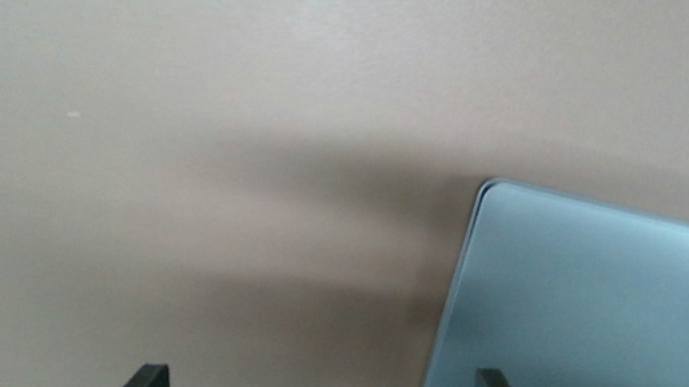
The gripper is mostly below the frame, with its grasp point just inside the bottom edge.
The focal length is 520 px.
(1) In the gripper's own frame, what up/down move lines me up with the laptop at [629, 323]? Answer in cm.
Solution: down by 2.9 centimetres
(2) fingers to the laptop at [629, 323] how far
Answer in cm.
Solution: approx. 20.7 centimetres
